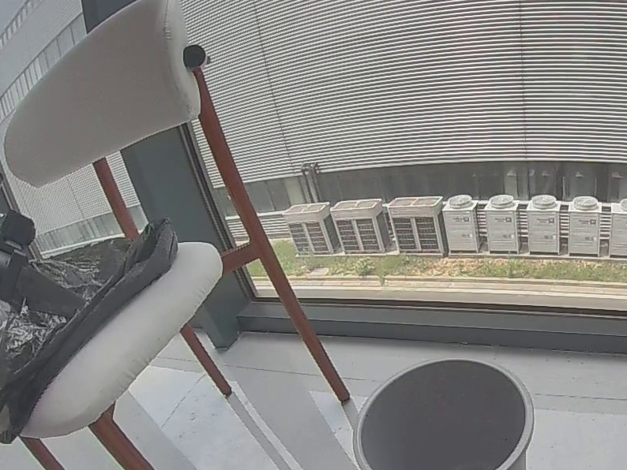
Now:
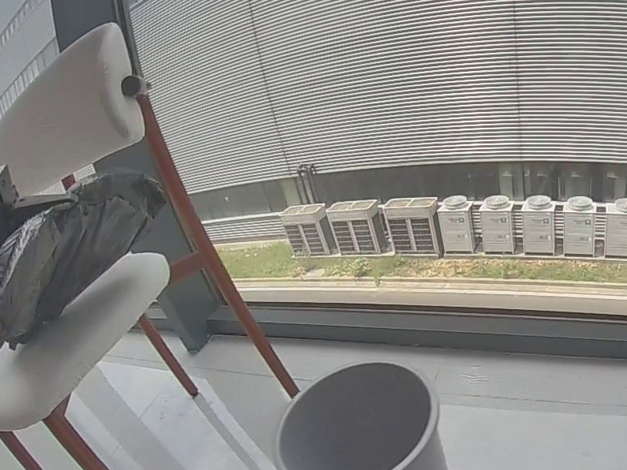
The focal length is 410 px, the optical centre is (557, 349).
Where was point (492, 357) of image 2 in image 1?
[543, 354]
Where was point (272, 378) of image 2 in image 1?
[312, 376]
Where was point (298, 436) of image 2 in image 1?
[378, 436]
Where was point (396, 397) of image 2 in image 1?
[476, 394]
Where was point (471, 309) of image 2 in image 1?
[518, 305]
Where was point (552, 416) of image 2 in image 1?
[612, 413]
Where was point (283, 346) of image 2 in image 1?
[318, 342]
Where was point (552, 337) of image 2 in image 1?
[603, 334]
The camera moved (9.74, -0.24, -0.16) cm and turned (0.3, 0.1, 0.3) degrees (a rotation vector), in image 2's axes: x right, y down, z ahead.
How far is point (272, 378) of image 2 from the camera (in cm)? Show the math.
Same point in image 1: (312, 376)
Lens distortion: too large to triangulate
Depth: about 71.2 cm
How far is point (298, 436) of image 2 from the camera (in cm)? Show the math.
Same point in image 1: (378, 436)
Lens distortion: too large to triangulate
Depth: about 41.0 cm
